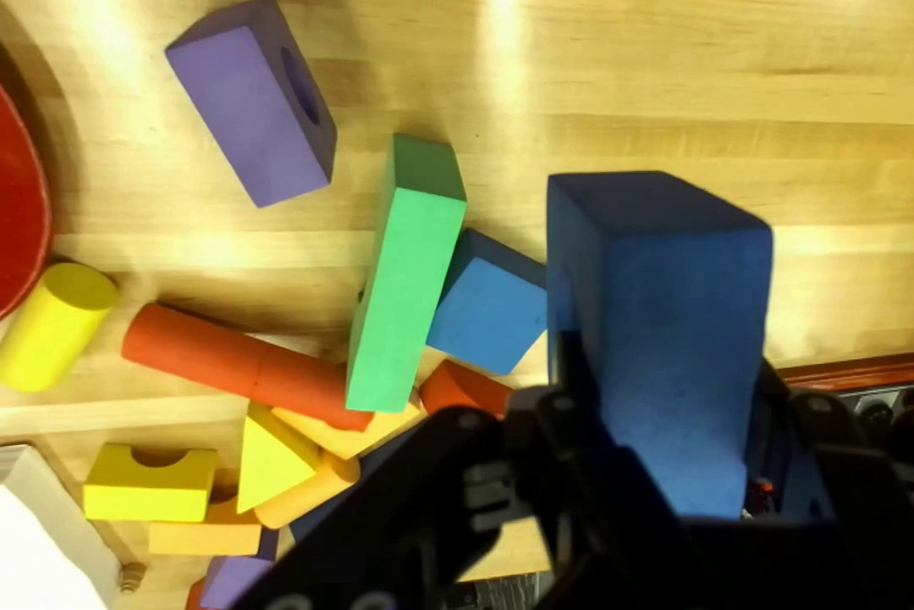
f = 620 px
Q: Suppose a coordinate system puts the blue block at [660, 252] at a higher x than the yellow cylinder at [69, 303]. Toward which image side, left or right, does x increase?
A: Right
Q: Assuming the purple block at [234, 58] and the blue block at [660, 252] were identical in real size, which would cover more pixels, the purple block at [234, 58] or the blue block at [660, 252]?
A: The blue block
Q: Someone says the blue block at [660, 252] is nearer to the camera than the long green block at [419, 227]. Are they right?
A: Yes
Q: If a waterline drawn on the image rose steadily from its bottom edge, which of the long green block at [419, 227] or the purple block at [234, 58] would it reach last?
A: The purple block
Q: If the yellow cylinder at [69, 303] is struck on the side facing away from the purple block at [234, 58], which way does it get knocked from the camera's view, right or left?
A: Right
